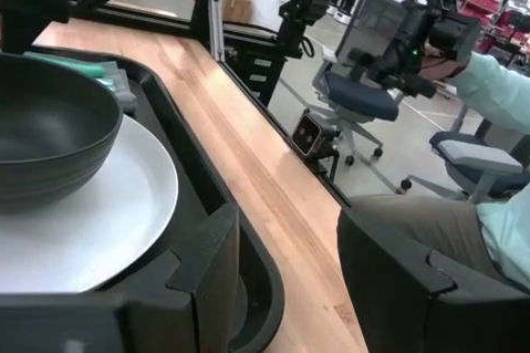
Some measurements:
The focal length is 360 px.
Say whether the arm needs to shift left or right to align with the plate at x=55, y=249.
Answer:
left
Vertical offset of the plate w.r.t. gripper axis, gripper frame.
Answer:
9.3 cm down
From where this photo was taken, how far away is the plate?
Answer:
approximately 25.3 cm
